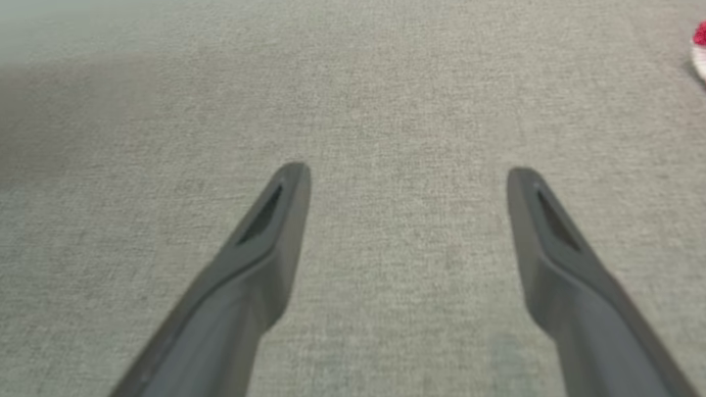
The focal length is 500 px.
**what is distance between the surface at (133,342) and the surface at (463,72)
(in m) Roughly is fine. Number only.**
0.16

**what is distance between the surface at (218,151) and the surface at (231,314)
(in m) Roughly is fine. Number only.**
0.15

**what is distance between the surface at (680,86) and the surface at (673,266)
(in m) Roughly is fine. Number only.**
0.09

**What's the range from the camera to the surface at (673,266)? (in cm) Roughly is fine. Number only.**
14

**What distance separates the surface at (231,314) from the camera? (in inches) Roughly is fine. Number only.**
3

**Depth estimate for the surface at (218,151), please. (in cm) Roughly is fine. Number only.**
22

